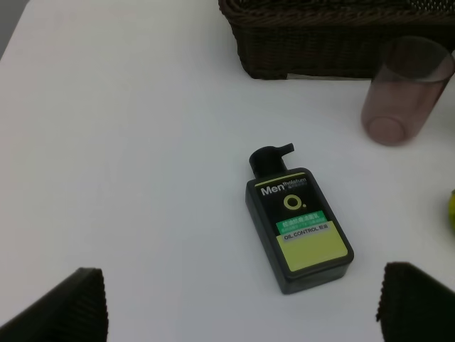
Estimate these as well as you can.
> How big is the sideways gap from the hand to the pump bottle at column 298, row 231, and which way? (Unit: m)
About 0.057 meters right, I think.
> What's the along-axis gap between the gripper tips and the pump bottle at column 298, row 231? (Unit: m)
It's 0.223 meters.
